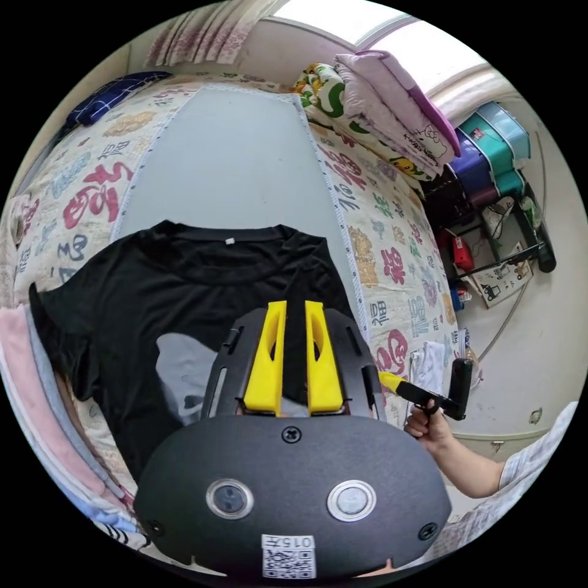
Between the spot at pixel [146, 241] and the spot at pixel [315, 246], which is nearer the lens? -> the spot at pixel [146, 241]
Is it the case that the spot at pixel [295, 335] is closer to the camera than the spot at pixel [200, 358]? -> no
camera distance: the spot at pixel [193, 179] less than the spot at pixel [184, 329]? -> no
depth from camera for the spot at pixel [393, 310]
Roughly is fine. -> about 629 mm
